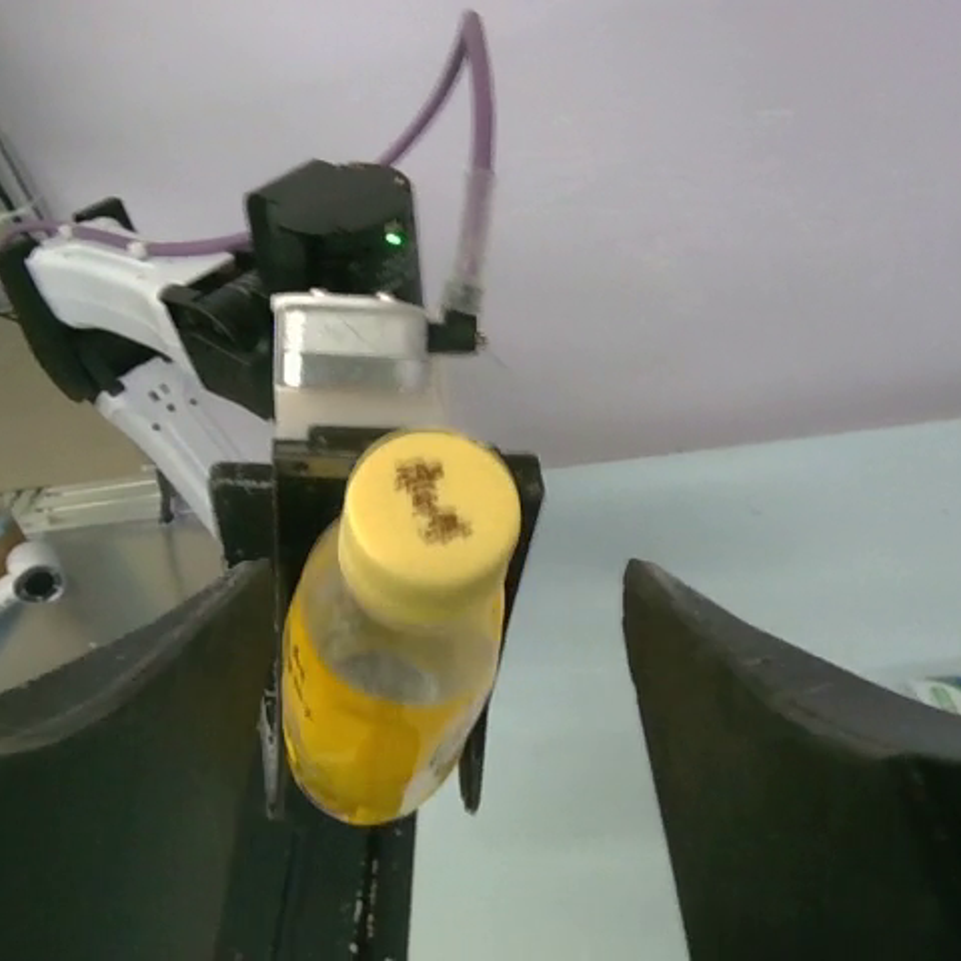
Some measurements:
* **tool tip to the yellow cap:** 2.4 cm
